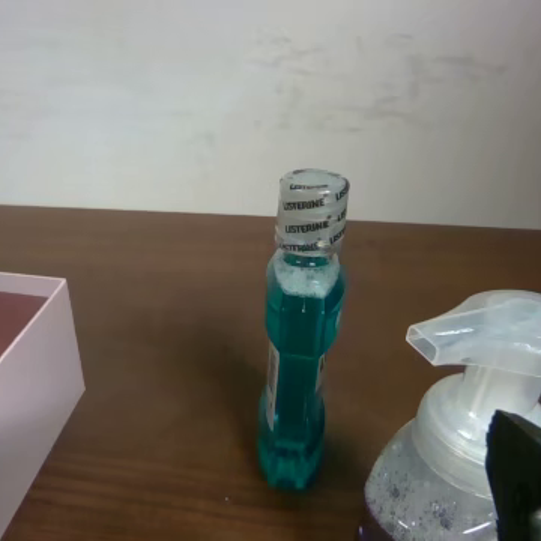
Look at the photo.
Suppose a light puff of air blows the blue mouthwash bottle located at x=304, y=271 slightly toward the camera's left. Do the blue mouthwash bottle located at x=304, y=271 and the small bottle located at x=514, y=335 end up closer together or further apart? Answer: Further apart
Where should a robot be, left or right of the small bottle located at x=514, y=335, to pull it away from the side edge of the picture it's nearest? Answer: Left
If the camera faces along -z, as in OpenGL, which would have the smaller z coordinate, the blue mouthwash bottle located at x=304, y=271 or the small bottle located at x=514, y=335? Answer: The blue mouthwash bottle
